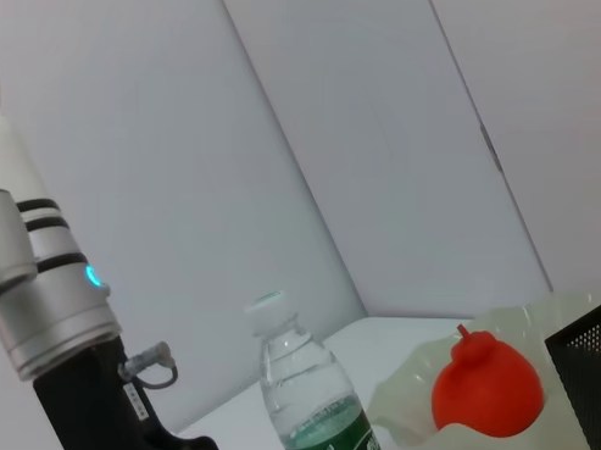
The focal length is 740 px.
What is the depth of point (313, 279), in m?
1.046
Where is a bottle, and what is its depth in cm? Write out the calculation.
Pixel: (312, 401)
Opposite edges: (273, 425), (352, 388)
Span in pixels = √((352 - 273)² + (425 - 388)²) = 87 px
Physical span ≈ 5.8 cm
Depth = focal length · physical span / span in pixels = 740 · 5.8 / 87 = 49.3 cm
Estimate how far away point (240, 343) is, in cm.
98.7
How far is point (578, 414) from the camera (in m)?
0.410
